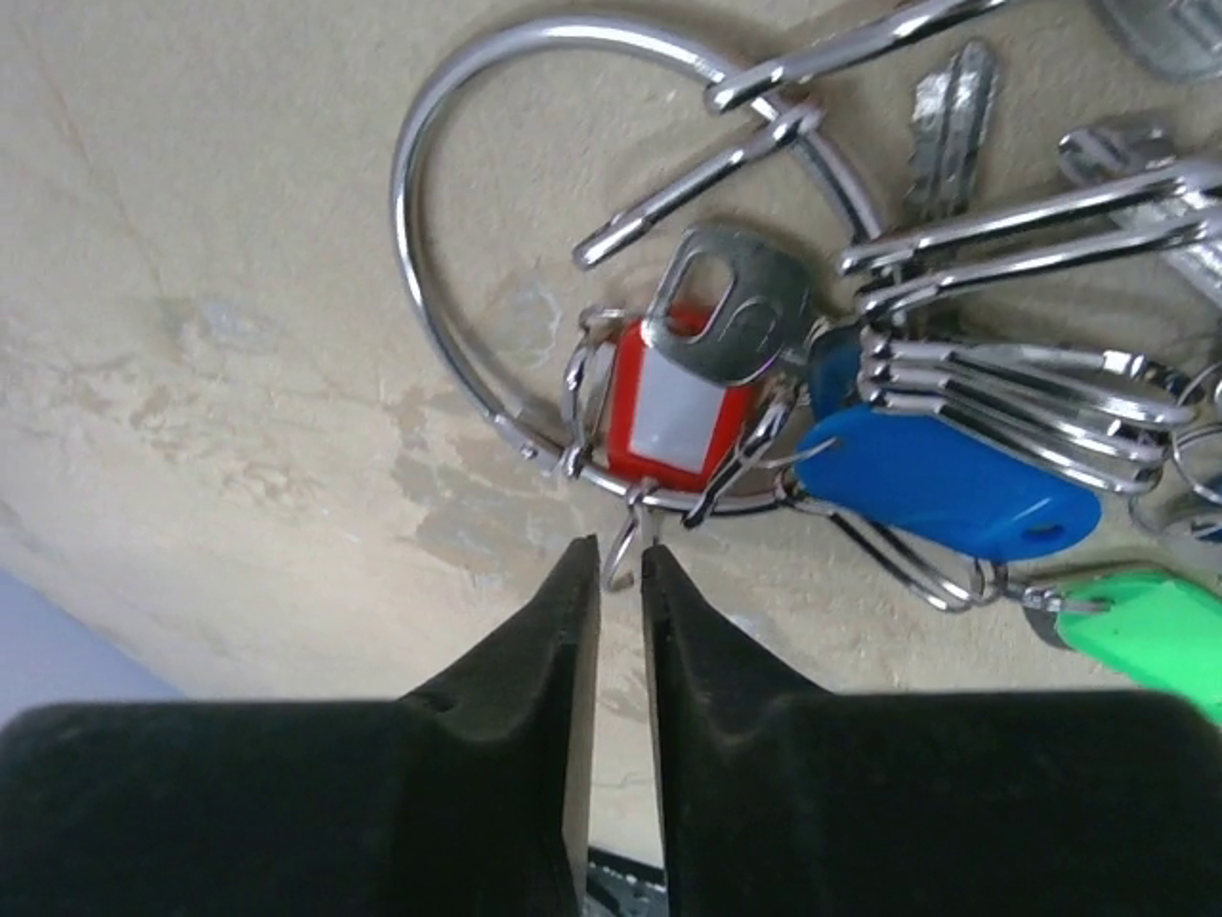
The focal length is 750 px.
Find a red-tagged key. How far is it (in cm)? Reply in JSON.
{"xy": [673, 428], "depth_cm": 12.9}
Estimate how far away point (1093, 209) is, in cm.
7.8
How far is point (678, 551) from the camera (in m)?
0.164
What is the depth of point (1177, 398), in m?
0.091
